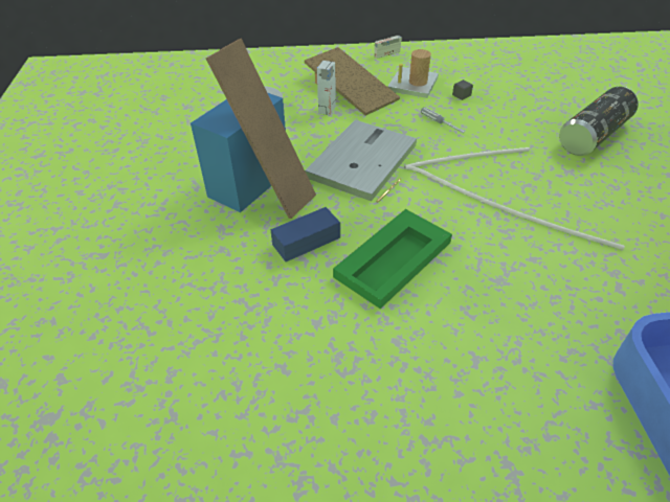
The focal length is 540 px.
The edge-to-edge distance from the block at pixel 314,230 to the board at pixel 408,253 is 35 millimetres.
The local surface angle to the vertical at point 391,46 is 1 degree.
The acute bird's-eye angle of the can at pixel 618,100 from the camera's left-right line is 45 degrees.
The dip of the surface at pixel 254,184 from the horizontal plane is 90 degrees.
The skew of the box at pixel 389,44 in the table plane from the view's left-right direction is 30 degrees.
